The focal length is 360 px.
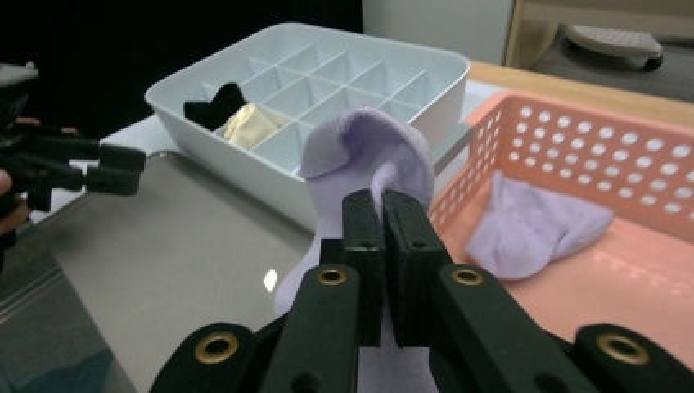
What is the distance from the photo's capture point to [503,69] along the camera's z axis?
21.09 inches

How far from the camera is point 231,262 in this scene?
313mm

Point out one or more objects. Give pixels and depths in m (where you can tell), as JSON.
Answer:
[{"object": "cream sock", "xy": [246, 123], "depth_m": 0.336}, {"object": "pink basket", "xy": [573, 140], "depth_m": 0.286}, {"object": "lilac sock", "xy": [365, 151]}, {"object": "black sock", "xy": [211, 102], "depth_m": 0.380}, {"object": "grey tray", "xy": [179, 238], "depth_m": 0.343}, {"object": "white divided organizer", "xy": [270, 179], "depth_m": 0.299}]

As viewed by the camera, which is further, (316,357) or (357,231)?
(357,231)

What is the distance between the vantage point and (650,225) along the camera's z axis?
281 millimetres

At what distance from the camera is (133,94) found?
109.3 centimetres

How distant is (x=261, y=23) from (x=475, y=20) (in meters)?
0.85

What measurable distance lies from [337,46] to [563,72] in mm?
1526

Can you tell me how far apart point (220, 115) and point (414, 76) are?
0.23m

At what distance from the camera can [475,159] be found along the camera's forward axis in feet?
0.98

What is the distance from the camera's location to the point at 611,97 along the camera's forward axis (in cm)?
45.0

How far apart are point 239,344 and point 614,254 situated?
0.31 meters

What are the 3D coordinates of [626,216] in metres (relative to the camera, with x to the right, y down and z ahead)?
(0.231, 0.017, 0.291)

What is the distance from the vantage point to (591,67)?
5.192ft

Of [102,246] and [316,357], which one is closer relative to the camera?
[316,357]

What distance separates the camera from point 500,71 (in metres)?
0.53

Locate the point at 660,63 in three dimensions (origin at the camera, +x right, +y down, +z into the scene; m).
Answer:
(1.338, -0.567, 1.504)

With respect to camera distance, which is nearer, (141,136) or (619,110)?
(619,110)
